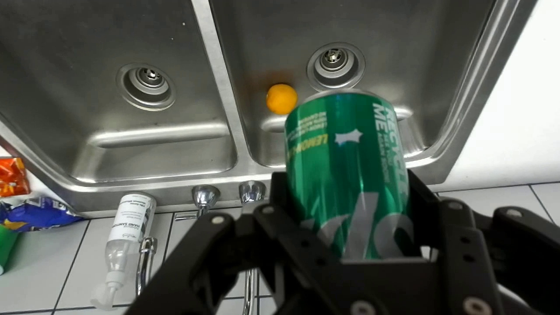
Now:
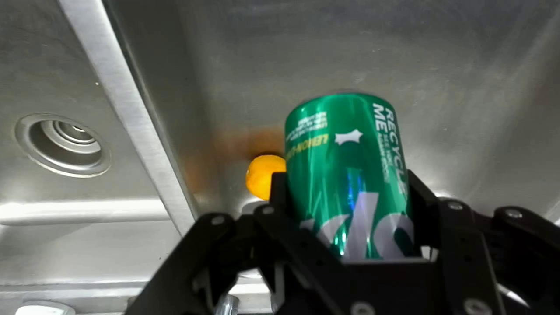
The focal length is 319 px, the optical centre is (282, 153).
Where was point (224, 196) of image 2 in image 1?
[252, 117]
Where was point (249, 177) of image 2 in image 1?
[268, 98]
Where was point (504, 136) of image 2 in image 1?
[433, 61]
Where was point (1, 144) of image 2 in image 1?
[106, 86]
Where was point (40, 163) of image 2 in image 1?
[128, 101]
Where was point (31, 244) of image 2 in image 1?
[123, 158]
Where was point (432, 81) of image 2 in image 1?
[382, 26]
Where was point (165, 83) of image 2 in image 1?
[225, 27]
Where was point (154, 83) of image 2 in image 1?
[222, 25]
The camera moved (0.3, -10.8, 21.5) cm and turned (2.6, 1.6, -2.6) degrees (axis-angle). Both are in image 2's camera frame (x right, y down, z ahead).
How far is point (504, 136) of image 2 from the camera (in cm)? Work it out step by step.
Match in image 1: (433, 61)
Lens distortion: small
With the camera's turn undone = (433, 61) rotated by (-2.6, -1.6, 2.6) degrees = (424, 84)
Parallax in x = 424 - 504 = -80 px
Pixels from centre = 424 - 282 = 142 px
Depth = (focal length × move right - pixels from centre × move ahead) / parallax = (319 × 0.3 - 142 × 21.5) / (-80) = (95.7 - 3053) / (-80) = -2957.3 / (-80) = 37.0 cm
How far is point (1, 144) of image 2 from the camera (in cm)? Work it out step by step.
Match in image 1: (106, 86)
Lens distortion: small
With the camera's turn undone = (106, 86) rotated by (-2.6, -1.6, 2.6) degrees = (99, 92)
Parallax in x = 99 - 1 = 98 px
Pixels from centre = 99 - 282 = -183 px
Depth = (focal length × move right - pixels from centre × move ahead) / parallax = (319 × 0.3 - (-183) × 21.5) / 98 = (95.7 - (-3934.5)) / 98 = 4030.2 / 98 = 41.1 cm
